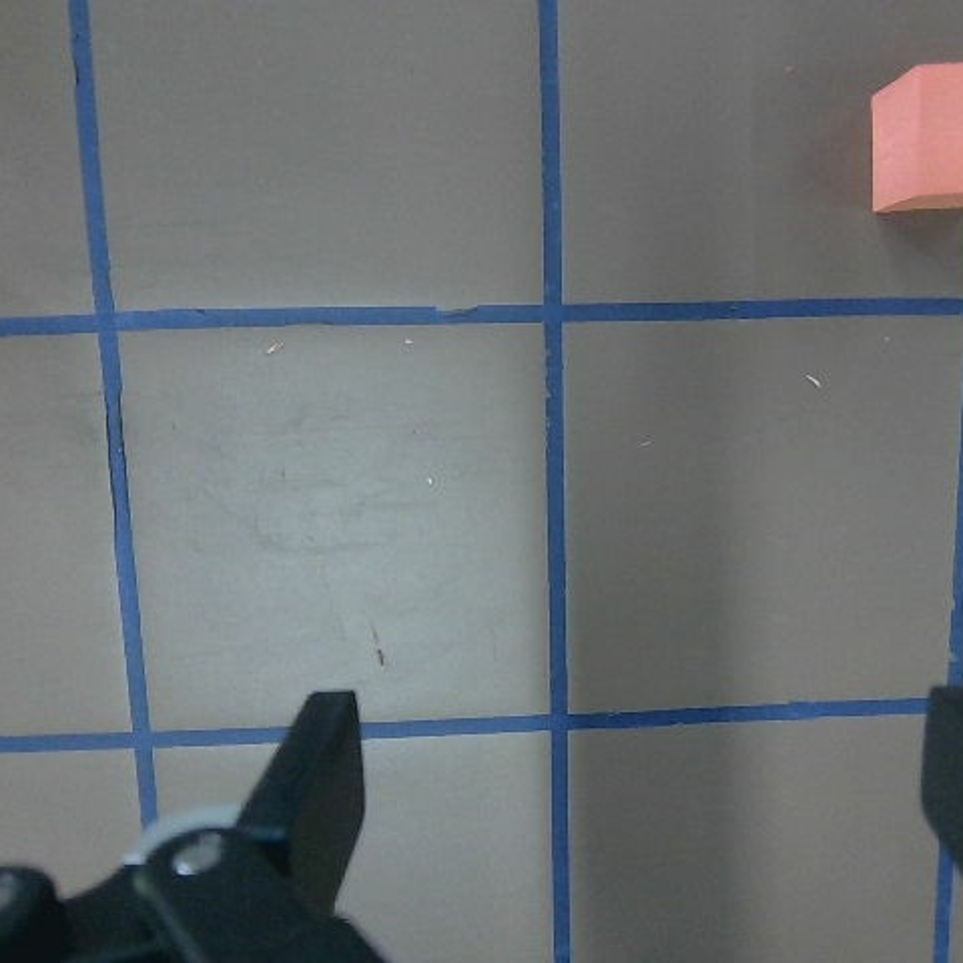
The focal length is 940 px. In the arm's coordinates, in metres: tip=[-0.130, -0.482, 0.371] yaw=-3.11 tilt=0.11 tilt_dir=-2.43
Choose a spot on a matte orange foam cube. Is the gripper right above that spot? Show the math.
Matte orange foam cube: pixel (951, 121)
Going straight down, the gripper lands at: (553, 458)
Offset right in the image ~ 0.194 m
Offset up in the image ~ 0.166 m
Image right, in the arm's axes = (cos(yaw), sin(yaw)) = (cos(-3.11), sin(-3.11)) = (-1.000, -0.032)
Image up, in the arm's axes = (-sin(yaw), cos(yaw)) = (0.032, -1.000)
Move = offset right * image right + offset up * image up = 0.194 * (-1.000, -0.032) + 0.166 * (0.032, -1.000) = (-0.189, -0.172) m
New position = tip + move = (-0.130, -0.482) + (-0.189, -0.172) = (-0.319, -0.654) m
Distance to move = sqrt((-0.189)**2 + (-0.172)**2) = 0.256 m
Lined up (within 0.02 m)? 0.256 >= 0.02, so no
